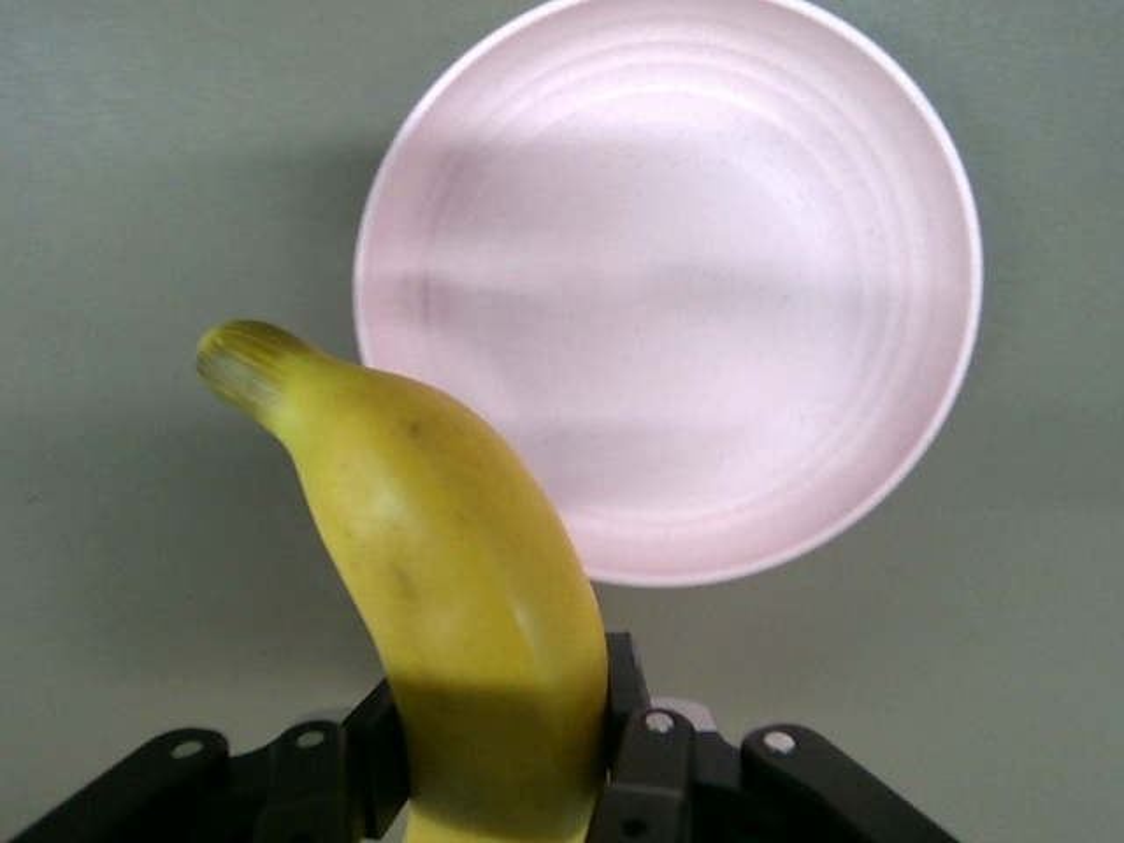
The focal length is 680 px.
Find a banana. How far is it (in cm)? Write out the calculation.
Location: (446, 543)
Edge pixels: (355, 603), (555, 514)
Span in pixels = sqrt((555 - 355)^2 + (603 - 514)^2) = 219 px
Physical span ≈ 3.8 cm
Distance = focal length * physical span / span in pixels = 680 * 3.8 / 219 = 11.8 cm
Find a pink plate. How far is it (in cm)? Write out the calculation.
Location: (670, 232)
Edge pixels: (465, 57), (906, 473)
Span in pixels = sqrt((906 - 465)^2 + (473 - 57)^2) = 606 px
Physical span ≈ 18.8 cm
Distance = focal length * physical span / span in pixels = 680 * 18.8 / 606 = 21.1 cm
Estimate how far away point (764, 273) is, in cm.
22.5
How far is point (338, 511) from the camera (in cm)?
11.6
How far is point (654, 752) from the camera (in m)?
0.109
